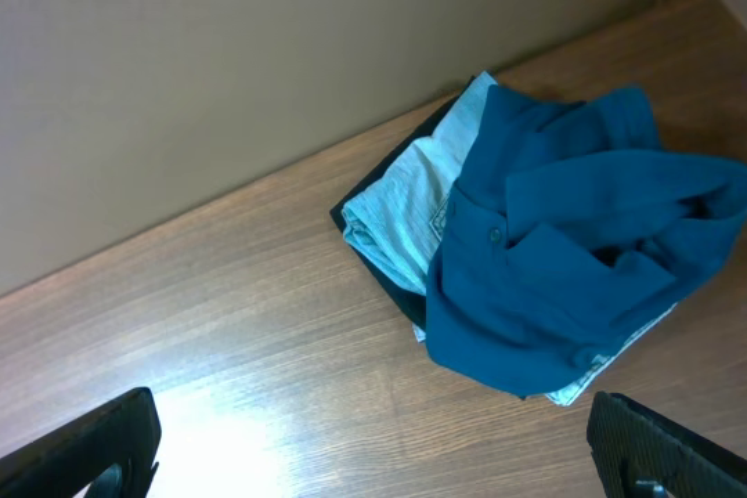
What advance is still needed to bring the fingertips level with the blue fabric at pixel (595, 220)? A rough figure will do. about 232 millimeters
Please report the left/right offset of the blue fabric at pixel (595, 220) from the gripper. A rough figure will do. 152 millimeters right
